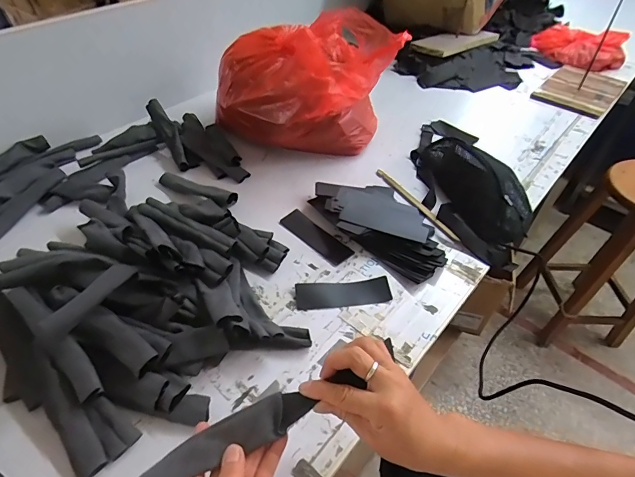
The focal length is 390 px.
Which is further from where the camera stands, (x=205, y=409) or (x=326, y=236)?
(x=326, y=236)

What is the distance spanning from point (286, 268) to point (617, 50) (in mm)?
1469

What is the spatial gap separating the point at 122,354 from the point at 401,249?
440mm

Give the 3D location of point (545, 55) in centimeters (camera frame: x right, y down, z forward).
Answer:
(82.2, -66.0, 138.8)

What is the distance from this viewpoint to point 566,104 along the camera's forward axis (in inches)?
44.42

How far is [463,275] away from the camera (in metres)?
0.652

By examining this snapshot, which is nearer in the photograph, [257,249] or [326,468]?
[326,468]

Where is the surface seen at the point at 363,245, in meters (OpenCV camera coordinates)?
(0.080, 0.012, 0.676)

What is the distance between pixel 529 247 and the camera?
197.5 cm

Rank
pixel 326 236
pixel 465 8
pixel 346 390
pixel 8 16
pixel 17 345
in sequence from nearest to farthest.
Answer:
pixel 346 390 → pixel 17 345 → pixel 326 236 → pixel 465 8 → pixel 8 16

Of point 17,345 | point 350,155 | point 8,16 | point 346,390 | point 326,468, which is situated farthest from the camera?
point 8,16

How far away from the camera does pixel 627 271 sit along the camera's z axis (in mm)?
1752

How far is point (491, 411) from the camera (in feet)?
4.140

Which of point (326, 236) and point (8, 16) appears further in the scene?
point (8, 16)

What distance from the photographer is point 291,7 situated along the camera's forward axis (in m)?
1.244

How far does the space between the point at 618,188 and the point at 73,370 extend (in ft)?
4.381

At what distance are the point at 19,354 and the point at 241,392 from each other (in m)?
0.294

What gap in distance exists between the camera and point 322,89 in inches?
28.60

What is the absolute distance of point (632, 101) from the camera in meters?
1.652

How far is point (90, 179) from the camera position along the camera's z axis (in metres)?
0.769

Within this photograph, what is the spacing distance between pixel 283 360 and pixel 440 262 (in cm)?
30.6

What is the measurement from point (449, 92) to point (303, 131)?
617mm

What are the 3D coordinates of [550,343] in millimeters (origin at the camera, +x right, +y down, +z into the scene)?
(868, 393, 1434)
